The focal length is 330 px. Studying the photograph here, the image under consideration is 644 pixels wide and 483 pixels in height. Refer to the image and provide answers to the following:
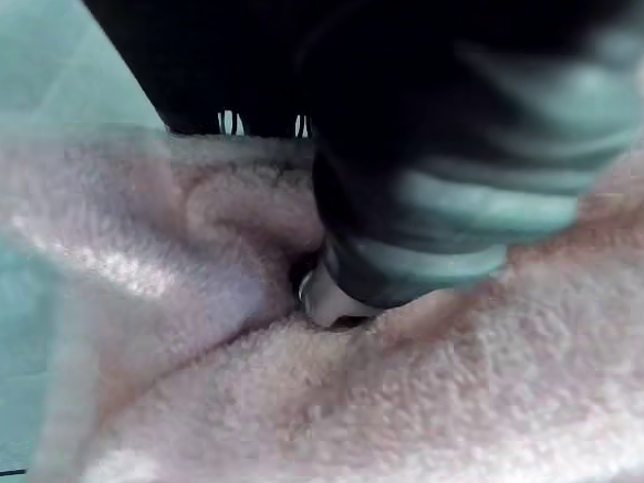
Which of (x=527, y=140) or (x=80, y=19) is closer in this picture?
(x=527, y=140)

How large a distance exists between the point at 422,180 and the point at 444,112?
1.4 centimetres

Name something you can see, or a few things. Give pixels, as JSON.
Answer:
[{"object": "towel", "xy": [235, 402]}]

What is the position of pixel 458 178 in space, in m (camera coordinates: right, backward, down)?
(0.028, -0.069, -0.013)

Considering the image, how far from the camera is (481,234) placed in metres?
0.078

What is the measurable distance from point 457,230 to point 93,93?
0.491ft

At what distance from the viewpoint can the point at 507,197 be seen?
7.2cm

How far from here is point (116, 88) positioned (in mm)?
138

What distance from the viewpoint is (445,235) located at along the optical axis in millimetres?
80

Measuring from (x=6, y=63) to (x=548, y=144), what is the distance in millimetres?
190

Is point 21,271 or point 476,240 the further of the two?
point 21,271

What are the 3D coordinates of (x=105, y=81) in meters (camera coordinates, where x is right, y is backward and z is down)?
(-0.087, -0.138, -0.065)

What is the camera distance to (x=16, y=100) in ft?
0.452

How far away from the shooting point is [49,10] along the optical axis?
0.127 meters

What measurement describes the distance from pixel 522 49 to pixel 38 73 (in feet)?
0.561

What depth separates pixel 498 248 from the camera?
8.3cm

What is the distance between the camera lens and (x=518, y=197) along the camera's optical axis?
0.236 feet

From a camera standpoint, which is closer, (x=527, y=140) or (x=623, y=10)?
(x=623, y=10)
